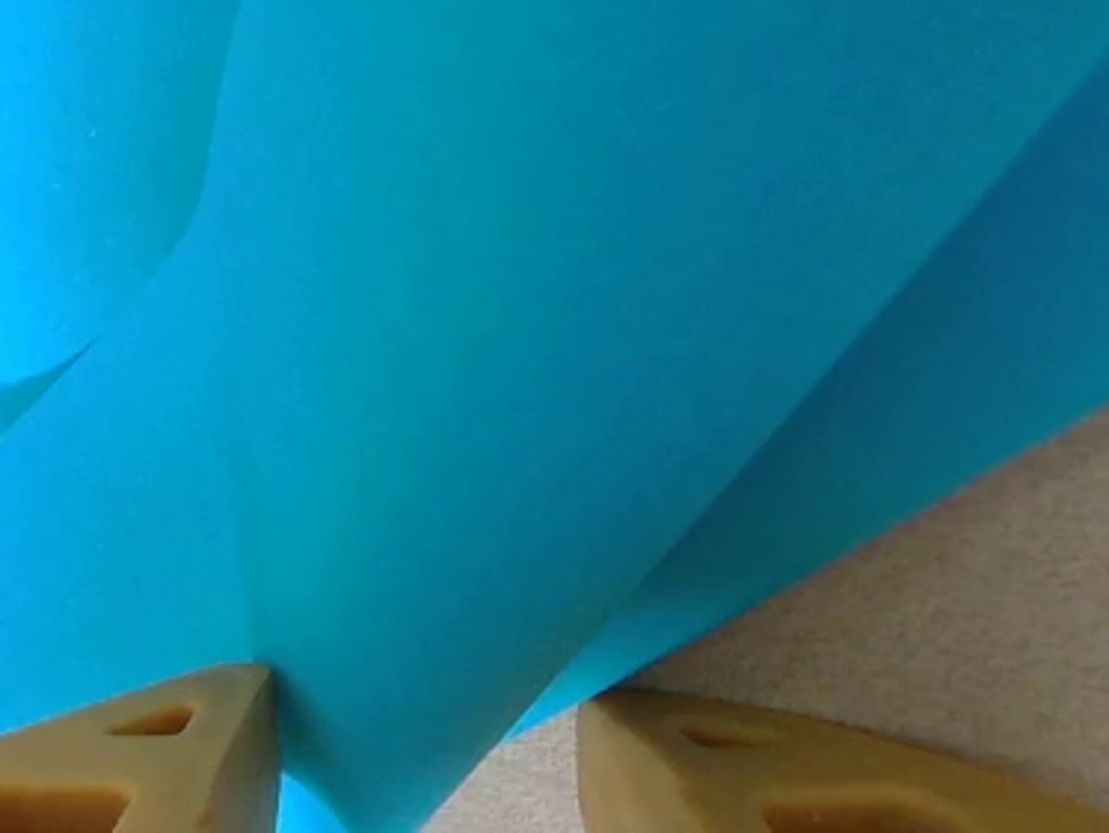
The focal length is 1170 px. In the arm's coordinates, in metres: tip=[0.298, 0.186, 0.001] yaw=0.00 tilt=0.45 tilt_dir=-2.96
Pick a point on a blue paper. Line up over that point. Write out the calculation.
Blue paper: at (627, 63)
Where the gripper would land: (455, 713)
Offset right in the image: about 0.012 m
Offset up in the image: about 0.058 m
Image right, in the arm's axes = (cos(yaw), sin(yaw)) = (cos(0.00), sin(0.00)) = (1.000, 0.000)
Image up, in the arm's axes = (-sin(yaw), cos(yaw)) = (0.000, 1.000)
Move = offset right * image right + offset up * image up = 0.012 * (1.000, 0.000) + 0.058 * (0.000, 1.000) = (0.012, 0.058) m
Goal = tip + move = (0.298, 0.186) + (0.012, 0.058) = (0.310, 0.244) m
Length of the move = sqrt(0.012^2 + 0.058^2) = 0.059 m
Lined up before the move (within 0.02 m)? 0.059 >= 0.02, so no
